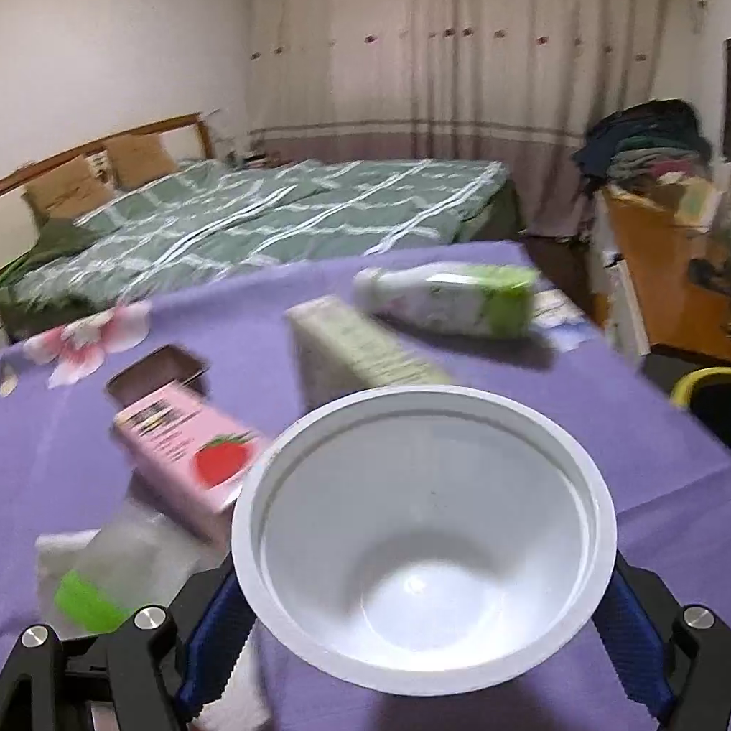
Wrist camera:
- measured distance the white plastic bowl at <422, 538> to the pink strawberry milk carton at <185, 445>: 5.6 in.
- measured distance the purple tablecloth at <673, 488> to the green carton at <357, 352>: 7.7 in.
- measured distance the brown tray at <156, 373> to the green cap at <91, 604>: 8.7 in.
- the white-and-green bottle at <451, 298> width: 2.3 in.
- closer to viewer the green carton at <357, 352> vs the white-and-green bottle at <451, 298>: The green carton.
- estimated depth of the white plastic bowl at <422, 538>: 4.9 in.
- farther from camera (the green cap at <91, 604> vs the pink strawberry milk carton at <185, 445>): The pink strawberry milk carton.
